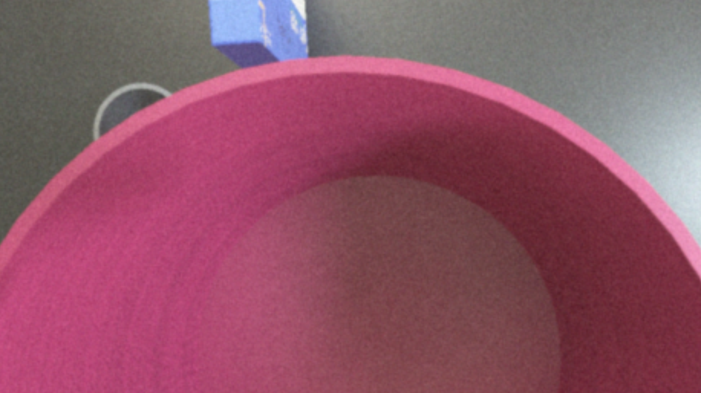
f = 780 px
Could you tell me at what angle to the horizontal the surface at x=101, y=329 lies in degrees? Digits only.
83
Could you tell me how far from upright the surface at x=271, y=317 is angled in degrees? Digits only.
90
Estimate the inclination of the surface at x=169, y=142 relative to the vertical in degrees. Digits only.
2
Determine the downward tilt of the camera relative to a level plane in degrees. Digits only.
85
